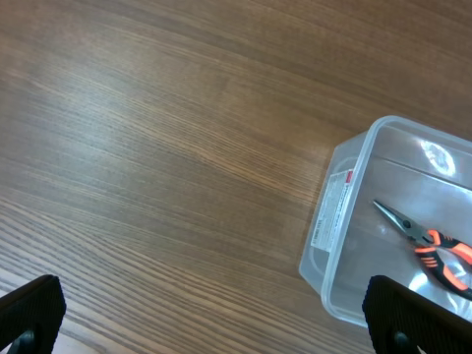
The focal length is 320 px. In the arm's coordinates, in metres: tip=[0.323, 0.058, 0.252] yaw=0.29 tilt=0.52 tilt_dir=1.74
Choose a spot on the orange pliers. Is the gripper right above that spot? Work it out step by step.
Orange pliers: pixel (429, 239)
Where the gripper would land: (200, 222)
Offset right in the picture ≈ 0.268 m
Offset up in the picture ≈ -0.018 m
Picture right, in the arm's axes = (cos(yaw), sin(yaw)) = (cos(0.29), sin(0.29)) = (0.958, 0.286)
Picture up, in the arm's axes = (-sin(yaw), cos(yaw)) = (-0.286, 0.958)
Move = offset right × picture right + offset up × picture up = 0.268 × (0.958, 0.286) + (-0.018) × (-0.286, 0.958) = (0.262, 0.059) m
Target = tip + move = (0.323, 0.058) + (0.262, 0.059) = (0.585, 0.117) m
Length of the move = √(0.262² + 0.059²) = 0.269 m
Lined up (within 0.02 m)? 0.269 ≥ 0.02, so no
